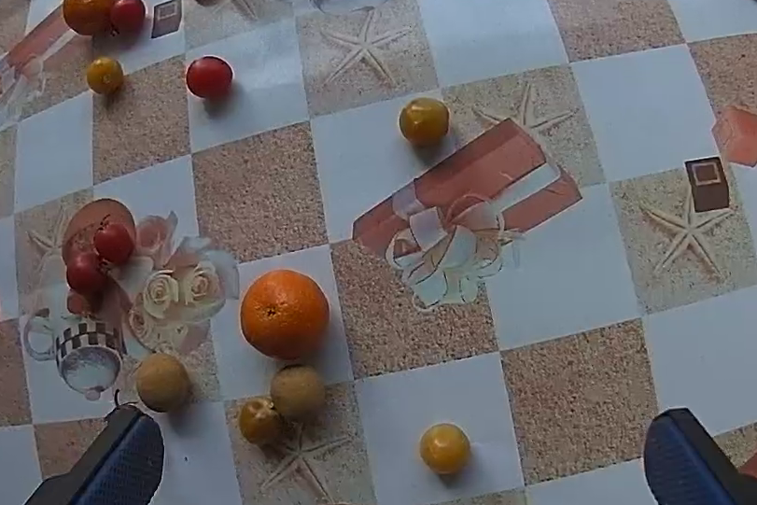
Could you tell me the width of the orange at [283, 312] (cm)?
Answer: Around 3.8 cm, I'd say.
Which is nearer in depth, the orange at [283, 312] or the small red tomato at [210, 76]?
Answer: The orange, I think.
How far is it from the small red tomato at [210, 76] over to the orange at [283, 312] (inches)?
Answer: roughly 5.2 in
